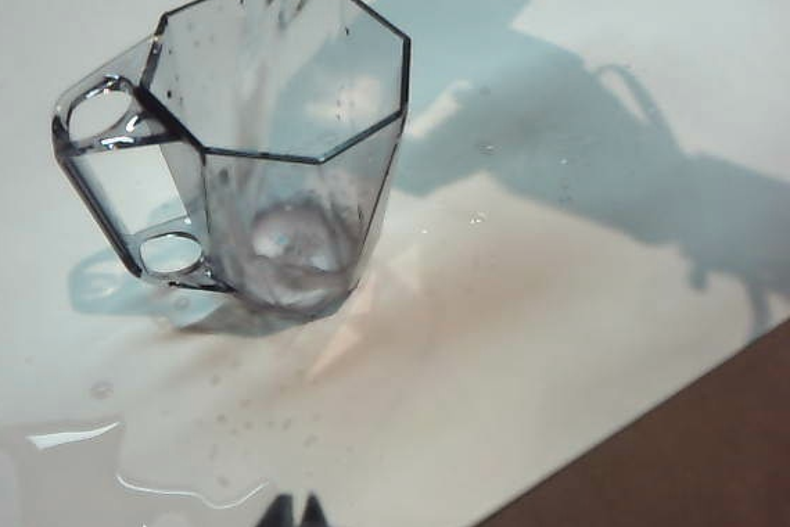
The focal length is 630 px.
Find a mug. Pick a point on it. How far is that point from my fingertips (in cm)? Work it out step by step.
Where the fingertips would meet: pixel (296, 520), depth ~ 9.5 cm
Mug: pixel (320, 161), depth ~ 16.9 cm
Forward = object depth - fingertip depth = 16.9 - 9.5 = 7.4 cm
Right of the fingertips ~ -0.1 cm
Down from the fingertips ~ -6.7 cm
Total distance = sqrt(forward**2 + right**2 + down**2) = sqrt(7.4**2 + (-0.1)**2 + (-6.7)**2) = 10.0 cm
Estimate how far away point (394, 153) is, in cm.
19.2
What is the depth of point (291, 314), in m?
0.254
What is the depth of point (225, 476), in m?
0.220
